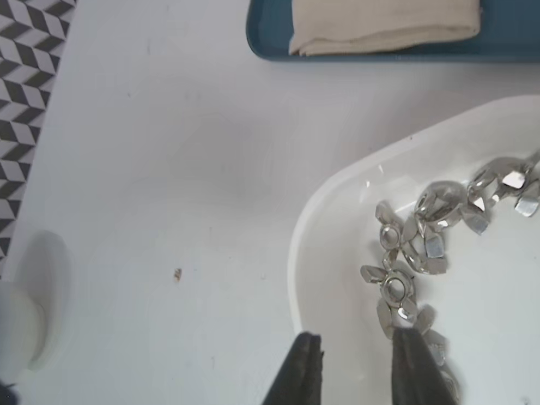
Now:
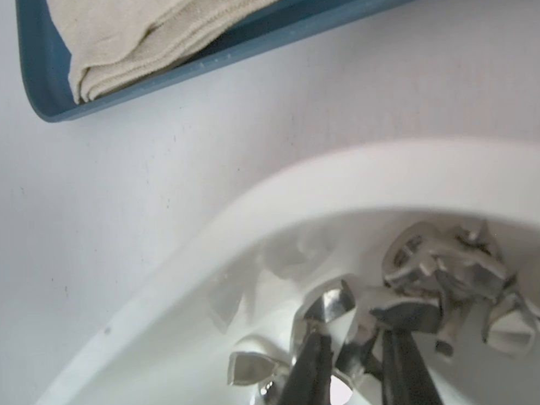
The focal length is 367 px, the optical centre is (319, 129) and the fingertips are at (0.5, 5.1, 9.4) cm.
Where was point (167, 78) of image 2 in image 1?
[362, 58]
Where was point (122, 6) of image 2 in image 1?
[361, 15]
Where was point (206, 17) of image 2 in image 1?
[411, 36]
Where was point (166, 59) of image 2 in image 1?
[370, 48]
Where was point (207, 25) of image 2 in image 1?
[411, 40]
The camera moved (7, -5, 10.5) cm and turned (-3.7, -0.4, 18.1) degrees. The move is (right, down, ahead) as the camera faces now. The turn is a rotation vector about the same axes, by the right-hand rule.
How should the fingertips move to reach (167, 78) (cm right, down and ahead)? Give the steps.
In image 1: (362, 58)
Lens distortion: small
Corrected for the turn = (362, 58) rotated by (3.7, 0.4, -18.1) degrees = (337, 23)
Parallax in x = 337 - 167 = 170 px
Pixels from centre = 337 - 319 = 18 px
Depth = (focal length * move right - pixels from centre * move ahead) / parallax = (367 * 7 - 18 * 10.5) / 170 = (2569 - 189) / 170 = 2380 / 170 = 14.0 cm
Right of the camera = (x - centre x) * depth / focal length = (167 - 319) * 14.0 / 367 = -5.8 cm
Down from the camera = (y - centre y) * depth / focal length = (78 - 129) * 14.0 / 367 = -1.9 cm
From the fingertips = (right, down, depth) - fingertips = (-5.8, -1.9, 14.0) - (0.5, 5.1, 9.4) = (-6.3, -7.0, 4.6) cm
Would closing now pinch that exact spot? no
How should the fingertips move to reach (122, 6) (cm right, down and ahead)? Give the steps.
In image 1: (361, 15)
Lens distortion: small
Corrected for the turn = (361, 15) rotated by (3.7, 0.4, -18.1) degrees = (322, -19)
Parallax in x = 322 - 122 = 200 px
Pixels from centre = 322 - 319 = 3 px
Depth = (focal length * move right - pixels from centre * move ahead) / parallax = (367 * 7 - 3 * 10.5) / 200 = (2569 - 31.5) / 200 = 2537.5 / 200 = 12.7 cm
Right of the camera: about -6.8 cm
Down from the camera: about -4.0 cm
From the fingertips = (right, down, depth) - fingertips = (-6.8, -4.0, 12.7) - (0.5, 5.1, 9.4) = (-7.3, -9.1, 3.3) cm
Would closing now pinch that exact spot? no
